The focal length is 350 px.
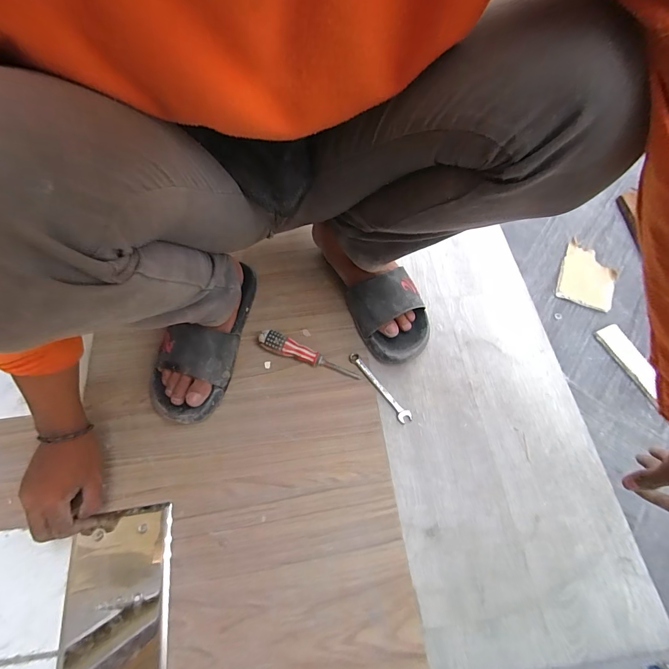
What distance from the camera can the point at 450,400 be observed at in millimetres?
539

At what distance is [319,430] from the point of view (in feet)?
1.720

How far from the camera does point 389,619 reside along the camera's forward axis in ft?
1.401

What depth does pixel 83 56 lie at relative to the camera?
201 millimetres

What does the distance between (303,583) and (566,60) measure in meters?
0.556

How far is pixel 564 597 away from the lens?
0.440m

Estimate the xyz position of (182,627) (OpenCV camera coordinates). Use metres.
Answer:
(-0.187, 0.360, 0.429)

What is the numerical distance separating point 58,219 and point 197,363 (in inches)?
14.42

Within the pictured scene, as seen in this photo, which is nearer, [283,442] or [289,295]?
[283,442]

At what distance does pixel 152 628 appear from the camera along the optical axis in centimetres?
42.7

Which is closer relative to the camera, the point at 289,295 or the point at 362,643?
the point at 362,643

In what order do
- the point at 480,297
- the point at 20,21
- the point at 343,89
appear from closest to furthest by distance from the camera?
the point at 20,21
the point at 343,89
the point at 480,297

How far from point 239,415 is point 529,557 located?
17.27 inches

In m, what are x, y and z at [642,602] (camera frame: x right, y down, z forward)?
(0.381, 0.330, 0.431)

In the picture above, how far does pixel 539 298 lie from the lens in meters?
0.604

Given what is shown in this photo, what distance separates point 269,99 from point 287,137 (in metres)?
0.036

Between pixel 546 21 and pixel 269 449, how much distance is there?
0.517 m

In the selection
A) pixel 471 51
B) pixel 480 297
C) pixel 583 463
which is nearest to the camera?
pixel 471 51

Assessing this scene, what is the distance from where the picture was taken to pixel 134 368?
55.3 cm

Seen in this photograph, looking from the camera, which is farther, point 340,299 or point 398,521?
point 340,299

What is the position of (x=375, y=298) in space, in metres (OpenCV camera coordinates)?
(0.065, -0.057, 0.546)

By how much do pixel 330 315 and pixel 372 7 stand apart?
1.399 feet

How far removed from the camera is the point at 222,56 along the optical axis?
22.2 centimetres
